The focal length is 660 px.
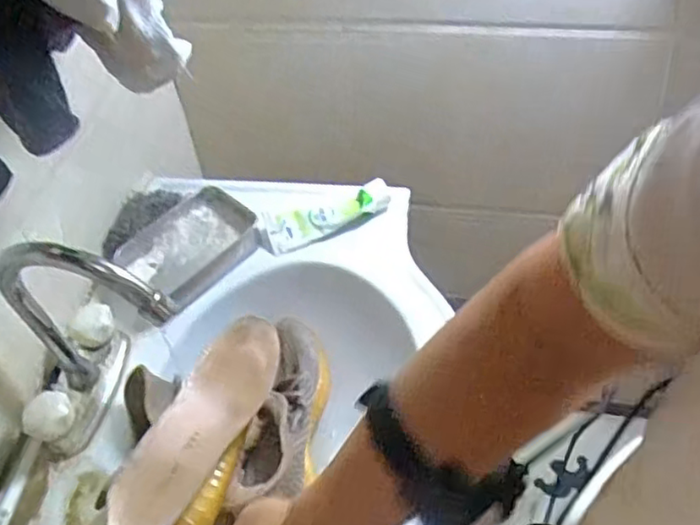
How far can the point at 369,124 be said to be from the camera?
892 millimetres

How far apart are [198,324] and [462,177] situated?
1.444 ft

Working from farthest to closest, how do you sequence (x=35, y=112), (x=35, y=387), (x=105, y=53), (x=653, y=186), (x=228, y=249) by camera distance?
(x=228, y=249) > (x=35, y=387) > (x=105, y=53) > (x=35, y=112) > (x=653, y=186)

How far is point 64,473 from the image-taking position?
0.604 meters

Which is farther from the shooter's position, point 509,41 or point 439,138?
point 439,138

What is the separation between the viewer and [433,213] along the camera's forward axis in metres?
0.997

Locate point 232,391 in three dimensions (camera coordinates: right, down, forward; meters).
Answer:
(-0.109, 0.120, 0.609)

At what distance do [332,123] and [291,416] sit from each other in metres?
0.421

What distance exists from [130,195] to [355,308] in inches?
12.04

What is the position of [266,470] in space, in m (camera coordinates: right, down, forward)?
(-0.082, 0.205, 0.644)

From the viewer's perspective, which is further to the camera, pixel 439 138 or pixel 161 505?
pixel 439 138

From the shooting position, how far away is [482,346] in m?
0.338

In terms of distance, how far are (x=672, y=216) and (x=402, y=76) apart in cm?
63.9

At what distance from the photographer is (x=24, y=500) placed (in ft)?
1.917

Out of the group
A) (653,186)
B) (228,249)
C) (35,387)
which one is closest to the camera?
(653,186)

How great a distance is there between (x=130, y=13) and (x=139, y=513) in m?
0.378

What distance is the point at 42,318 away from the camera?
56.1 centimetres

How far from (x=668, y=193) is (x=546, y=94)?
24.72 inches

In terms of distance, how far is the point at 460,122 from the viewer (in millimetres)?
875

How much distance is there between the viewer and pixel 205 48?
2.708 feet

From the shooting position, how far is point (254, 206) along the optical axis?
818 millimetres

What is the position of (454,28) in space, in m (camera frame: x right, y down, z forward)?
(0.119, -0.268, 0.753)

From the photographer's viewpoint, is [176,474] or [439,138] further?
[439,138]
